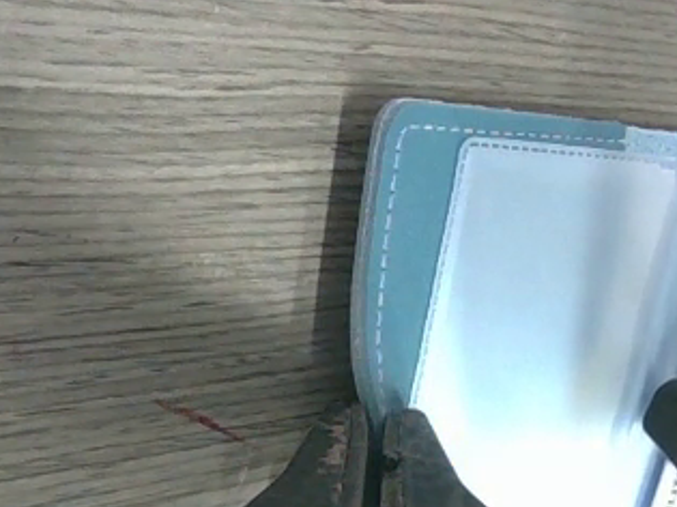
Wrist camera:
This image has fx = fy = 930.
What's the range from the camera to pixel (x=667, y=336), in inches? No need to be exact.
7in.
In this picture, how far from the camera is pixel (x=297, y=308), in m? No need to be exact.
0.14m.
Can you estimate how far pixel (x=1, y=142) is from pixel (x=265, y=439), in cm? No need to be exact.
6cm.
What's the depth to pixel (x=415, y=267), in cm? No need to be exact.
14cm.
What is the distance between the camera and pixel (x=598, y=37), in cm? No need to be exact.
16cm.
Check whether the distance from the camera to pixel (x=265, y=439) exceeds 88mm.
Yes.
